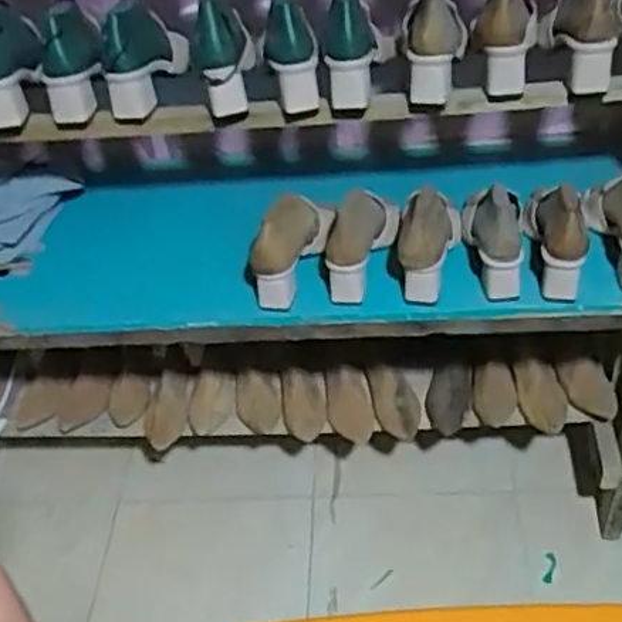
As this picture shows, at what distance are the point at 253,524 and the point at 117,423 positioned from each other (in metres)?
0.349

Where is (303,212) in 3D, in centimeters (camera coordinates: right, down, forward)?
(-1.1, -13.8, 112.5)

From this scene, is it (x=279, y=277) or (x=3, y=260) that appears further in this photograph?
(x=3, y=260)

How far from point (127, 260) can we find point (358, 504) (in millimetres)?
697

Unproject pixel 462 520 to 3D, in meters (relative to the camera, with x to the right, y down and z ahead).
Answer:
(0.307, 0.426, 1.605)

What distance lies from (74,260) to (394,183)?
54.6 cm

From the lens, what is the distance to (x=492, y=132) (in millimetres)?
1489

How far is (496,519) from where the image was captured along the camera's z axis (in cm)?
159.7

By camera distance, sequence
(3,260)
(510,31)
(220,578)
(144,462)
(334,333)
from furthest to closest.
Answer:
(144,462) > (220,578) > (3,260) > (334,333) > (510,31)

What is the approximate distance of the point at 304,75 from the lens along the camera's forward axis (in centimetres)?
102.5

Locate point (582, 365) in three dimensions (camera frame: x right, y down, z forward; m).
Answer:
(0.501, 0.101, 1.459)

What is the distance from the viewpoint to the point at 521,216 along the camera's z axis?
1217mm

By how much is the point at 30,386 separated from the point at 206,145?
578mm

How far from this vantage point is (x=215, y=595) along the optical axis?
1.509 meters

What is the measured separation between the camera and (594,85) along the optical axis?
103.3 centimetres

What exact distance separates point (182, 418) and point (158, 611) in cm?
37.1

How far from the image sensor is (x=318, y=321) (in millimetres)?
1126

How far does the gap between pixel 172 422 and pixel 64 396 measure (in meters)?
0.219

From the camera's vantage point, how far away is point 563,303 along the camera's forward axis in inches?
43.95

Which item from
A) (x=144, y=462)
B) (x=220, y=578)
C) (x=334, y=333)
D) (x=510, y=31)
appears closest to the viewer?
(x=510, y=31)

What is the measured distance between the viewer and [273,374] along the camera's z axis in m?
1.594

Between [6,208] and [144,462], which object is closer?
[6,208]

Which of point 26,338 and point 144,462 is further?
point 144,462
